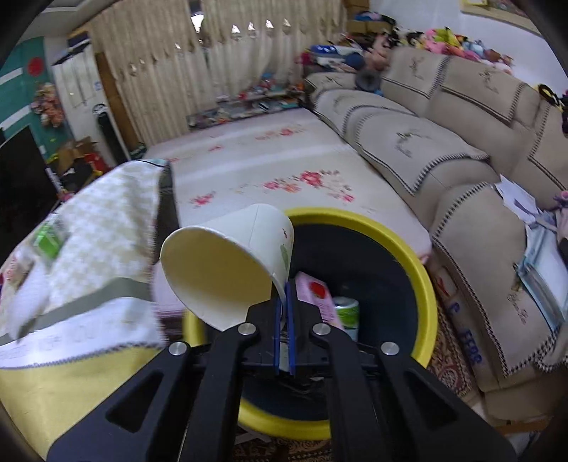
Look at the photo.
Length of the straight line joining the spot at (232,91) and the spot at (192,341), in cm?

270.4 cm

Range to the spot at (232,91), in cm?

214.4 cm

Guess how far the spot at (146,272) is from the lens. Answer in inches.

7.0 in

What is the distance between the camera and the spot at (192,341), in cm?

15.8 cm

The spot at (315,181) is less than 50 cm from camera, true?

No

